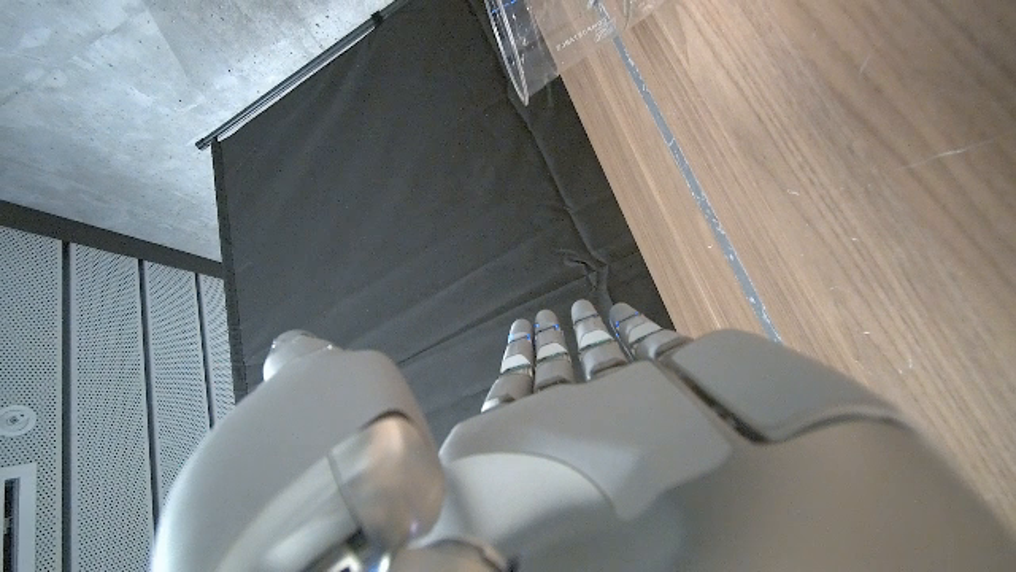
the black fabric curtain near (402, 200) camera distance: 74.3 cm
